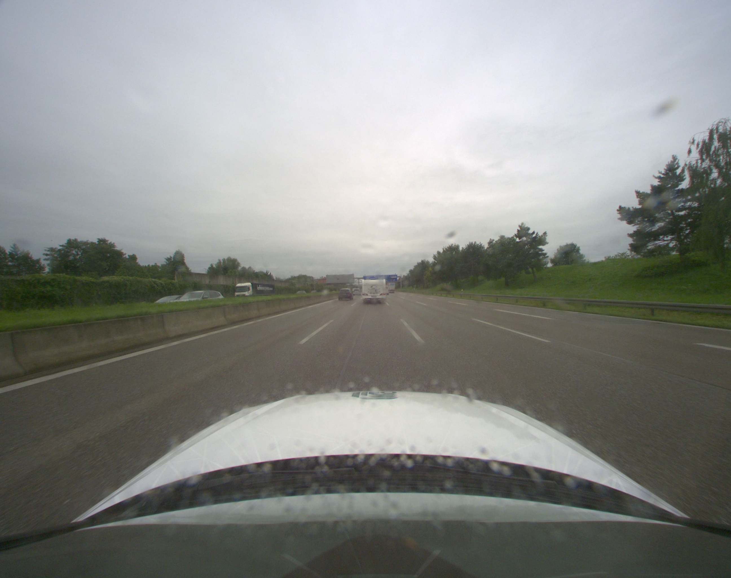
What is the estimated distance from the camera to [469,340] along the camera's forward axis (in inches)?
313

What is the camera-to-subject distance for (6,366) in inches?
192

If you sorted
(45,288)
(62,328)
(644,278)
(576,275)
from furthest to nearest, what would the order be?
(576,275) > (45,288) > (644,278) > (62,328)

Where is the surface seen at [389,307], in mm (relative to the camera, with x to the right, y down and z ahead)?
(1574, 1643, 22636)

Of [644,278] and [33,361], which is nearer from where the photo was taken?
[33,361]

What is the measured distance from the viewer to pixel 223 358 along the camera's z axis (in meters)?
6.19

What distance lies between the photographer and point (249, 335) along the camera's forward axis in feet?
30.4

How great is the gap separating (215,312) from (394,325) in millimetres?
7498

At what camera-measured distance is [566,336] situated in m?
8.41

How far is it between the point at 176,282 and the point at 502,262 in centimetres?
5856

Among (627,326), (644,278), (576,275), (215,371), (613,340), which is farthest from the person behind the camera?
(576,275)

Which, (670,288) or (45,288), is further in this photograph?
(45,288)

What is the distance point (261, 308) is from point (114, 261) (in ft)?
193

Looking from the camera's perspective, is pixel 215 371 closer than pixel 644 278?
Yes

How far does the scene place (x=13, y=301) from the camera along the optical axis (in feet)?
87.8

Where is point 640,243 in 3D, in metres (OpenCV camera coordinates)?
(25.65, -4.12, 26.05)

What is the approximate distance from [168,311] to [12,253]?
56.5 metres

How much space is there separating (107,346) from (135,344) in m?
0.75

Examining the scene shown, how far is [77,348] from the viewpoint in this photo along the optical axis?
6.10m

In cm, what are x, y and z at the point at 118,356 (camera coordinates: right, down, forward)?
(-623, 169, 676)

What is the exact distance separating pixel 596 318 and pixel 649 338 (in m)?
5.89

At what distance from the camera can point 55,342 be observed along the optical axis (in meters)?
5.69

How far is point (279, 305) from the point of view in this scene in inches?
752
